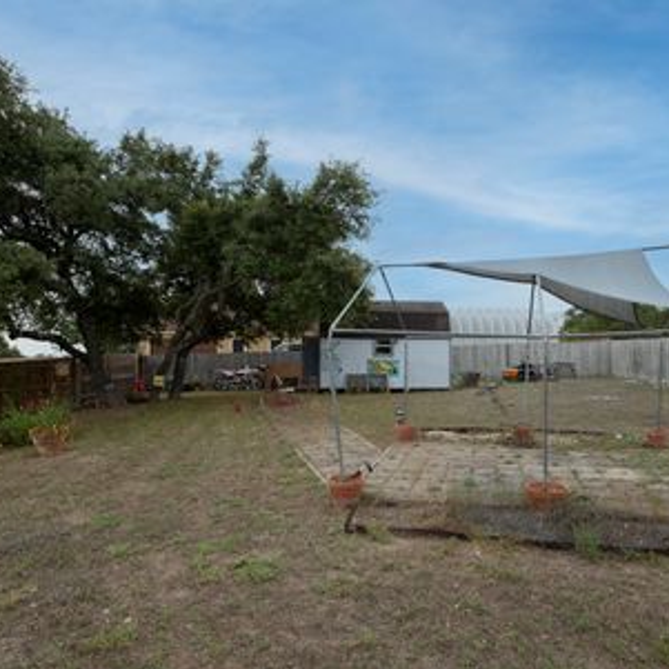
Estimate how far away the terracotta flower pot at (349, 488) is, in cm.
453.3
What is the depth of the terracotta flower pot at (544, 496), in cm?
423.2
